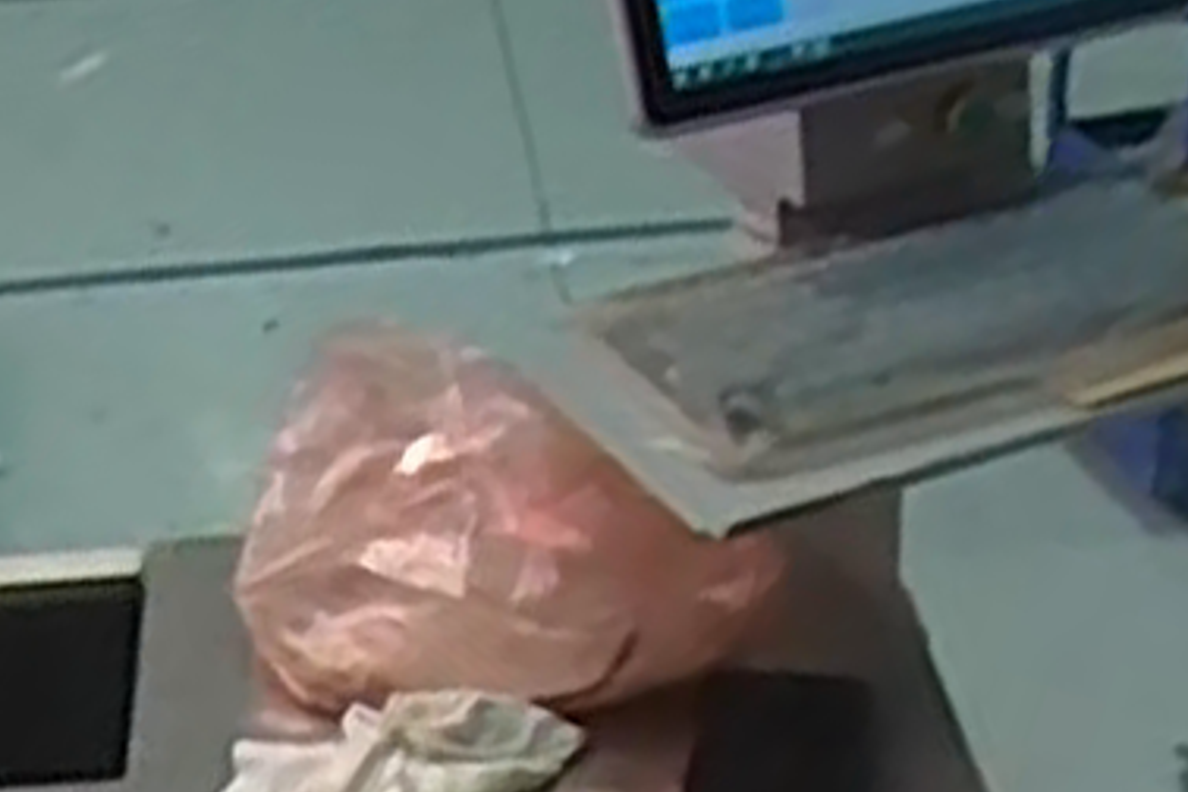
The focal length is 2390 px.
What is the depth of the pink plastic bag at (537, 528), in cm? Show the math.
Endpoints: (238, 555), (784, 555)
Real size ≈ 25.2 cm
Apparent size = 784 - 238 = 546 px
Distance = focal length × real size / apparent size = 2390 × 25.2 / 546 = 110.3 cm
